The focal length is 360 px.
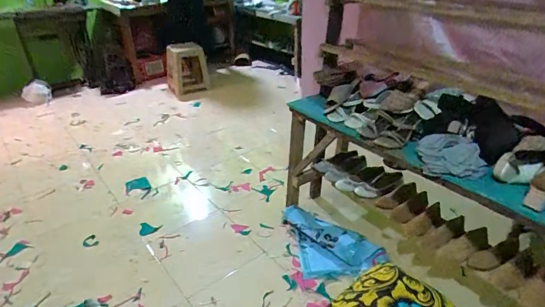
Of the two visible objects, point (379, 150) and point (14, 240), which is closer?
point (379, 150)

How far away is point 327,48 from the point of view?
57.18 inches

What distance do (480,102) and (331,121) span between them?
1.647 ft

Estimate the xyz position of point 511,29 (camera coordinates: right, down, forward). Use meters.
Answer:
(0.748, -0.389, 1.126)

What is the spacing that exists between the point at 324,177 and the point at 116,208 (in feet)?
3.70

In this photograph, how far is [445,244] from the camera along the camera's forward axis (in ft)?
4.25

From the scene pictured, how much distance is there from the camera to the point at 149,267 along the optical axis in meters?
1.56

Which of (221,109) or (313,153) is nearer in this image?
(313,153)

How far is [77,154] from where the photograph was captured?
7.688 ft

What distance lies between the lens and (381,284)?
2.683 feet

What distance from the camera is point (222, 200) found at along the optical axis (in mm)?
1893

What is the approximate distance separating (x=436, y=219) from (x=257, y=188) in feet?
3.11

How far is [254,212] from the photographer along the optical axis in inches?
71.63

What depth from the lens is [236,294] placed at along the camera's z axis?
1433 mm

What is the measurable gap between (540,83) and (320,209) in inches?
41.88

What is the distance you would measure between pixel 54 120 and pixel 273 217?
182.6 centimetres

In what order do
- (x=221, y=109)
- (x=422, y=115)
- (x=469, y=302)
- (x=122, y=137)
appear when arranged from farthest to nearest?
(x=221, y=109), (x=122, y=137), (x=469, y=302), (x=422, y=115)

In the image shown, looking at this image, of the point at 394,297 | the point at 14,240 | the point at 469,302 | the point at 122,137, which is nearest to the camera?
the point at 394,297

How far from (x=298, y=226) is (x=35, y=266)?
1.17m

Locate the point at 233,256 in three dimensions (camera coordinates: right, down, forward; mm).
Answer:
(-172, 455, 1591)

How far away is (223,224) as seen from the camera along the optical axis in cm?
176.9

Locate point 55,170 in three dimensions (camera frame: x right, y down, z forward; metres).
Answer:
(-1.325, 0.104, 2.204)
